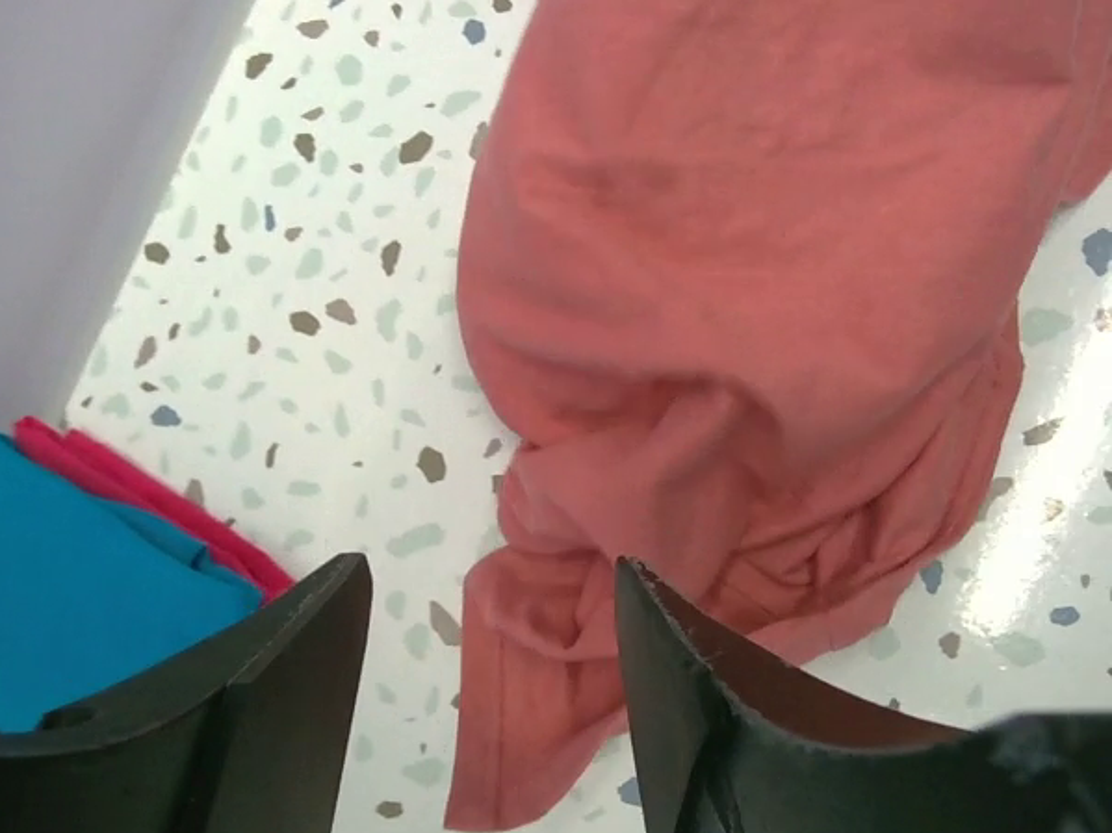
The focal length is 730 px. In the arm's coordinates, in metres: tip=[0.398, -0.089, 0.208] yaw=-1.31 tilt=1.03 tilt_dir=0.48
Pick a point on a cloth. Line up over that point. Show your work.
Cloth: pixel (754, 223)
Going straight down, the gripper lands at: (648, 564)
Offset right in the picture ≈ 0.054 m
Offset up in the picture ≈ 0.124 m
Picture right, in the arm's axes = (cos(yaw), sin(yaw)) = (cos(-1.31), sin(-1.31)) = (0.258, -0.966)
Picture up, in the arm's axes = (-sin(yaw), cos(yaw)) = (0.966, 0.258)
Move = offset right · picture right + offset up · picture up = 0.054 · (0.258, -0.966) + 0.124 · (0.966, 0.258) = (0.134, -0.020) m
New position = tip + move = (0.398, -0.089) + (0.134, -0.020) = (0.532, -0.109) m
Distance to move = √(0.134² + (-0.020)²) = 0.135 m
Lined up already (within 0.02 m)? 0.135 ≥ 0.02, so no
